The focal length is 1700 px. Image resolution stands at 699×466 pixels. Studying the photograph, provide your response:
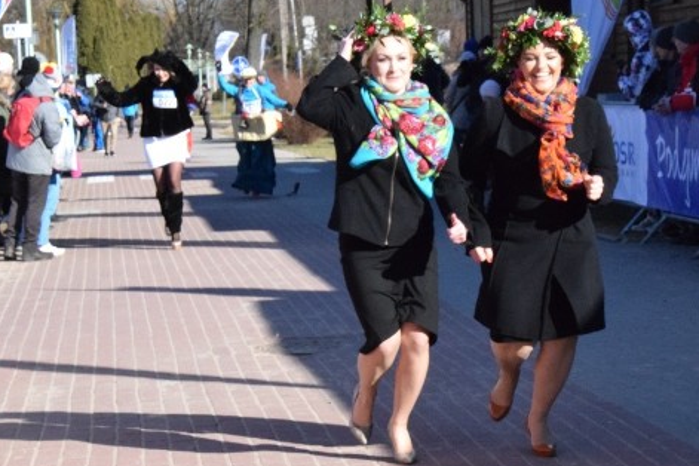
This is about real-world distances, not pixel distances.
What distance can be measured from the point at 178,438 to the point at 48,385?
6.24 feet

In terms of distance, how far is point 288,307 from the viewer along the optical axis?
12392 millimetres

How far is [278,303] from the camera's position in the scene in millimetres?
12684

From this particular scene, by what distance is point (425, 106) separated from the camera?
7.28 metres

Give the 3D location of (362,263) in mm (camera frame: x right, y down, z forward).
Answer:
(56, 128, 7179)

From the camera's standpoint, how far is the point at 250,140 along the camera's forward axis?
76.8ft

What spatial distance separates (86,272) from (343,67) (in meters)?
8.59

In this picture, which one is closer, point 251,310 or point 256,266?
point 251,310

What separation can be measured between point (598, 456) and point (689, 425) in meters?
0.73

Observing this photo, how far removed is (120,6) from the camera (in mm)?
78439

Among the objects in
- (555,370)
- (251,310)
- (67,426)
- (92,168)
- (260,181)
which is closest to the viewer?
(555,370)

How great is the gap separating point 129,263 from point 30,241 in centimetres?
119

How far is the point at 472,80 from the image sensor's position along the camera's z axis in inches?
786

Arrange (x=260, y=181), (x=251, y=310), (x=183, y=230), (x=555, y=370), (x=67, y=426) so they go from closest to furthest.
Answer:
(x=555, y=370) → (x=67, y=426) → (x=251, y=310) → (x=183, y=230) → (x=260, y=181)

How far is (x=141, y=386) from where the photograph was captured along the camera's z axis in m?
9.45

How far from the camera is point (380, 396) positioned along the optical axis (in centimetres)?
886

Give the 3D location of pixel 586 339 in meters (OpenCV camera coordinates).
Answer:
(1.43, 0.64, 10.23)

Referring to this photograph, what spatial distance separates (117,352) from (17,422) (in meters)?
2.15

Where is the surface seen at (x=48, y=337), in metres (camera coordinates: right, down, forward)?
(-2.02, 0.70, 11.51)

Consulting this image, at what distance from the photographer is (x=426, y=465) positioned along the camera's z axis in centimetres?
718

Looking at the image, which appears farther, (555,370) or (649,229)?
(649,229)

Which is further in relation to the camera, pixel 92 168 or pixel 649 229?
pixel 92 168

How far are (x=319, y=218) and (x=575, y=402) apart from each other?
11.9 meters
